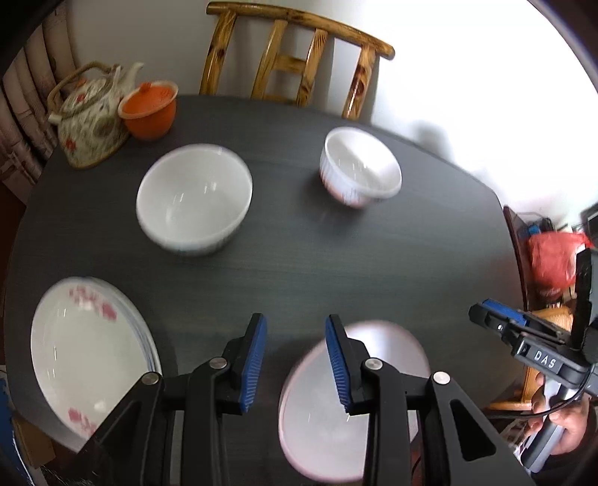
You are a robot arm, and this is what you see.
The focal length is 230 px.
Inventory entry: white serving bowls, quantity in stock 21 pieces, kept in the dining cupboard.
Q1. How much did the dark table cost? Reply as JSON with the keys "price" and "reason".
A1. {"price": null, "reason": "The photo does not show what the table cost."}

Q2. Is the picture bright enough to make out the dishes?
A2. Yes, the scene is lit well enough to see the dishes clearly.

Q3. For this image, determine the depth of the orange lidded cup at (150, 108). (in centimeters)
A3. About 20.0cm

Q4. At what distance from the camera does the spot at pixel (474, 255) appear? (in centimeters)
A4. About 37.1cm

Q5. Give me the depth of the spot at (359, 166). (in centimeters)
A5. About 31.2cm

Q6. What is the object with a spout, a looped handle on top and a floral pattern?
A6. It is a teapot.

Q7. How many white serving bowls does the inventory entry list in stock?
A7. The entry lists 21 pieces in stock.

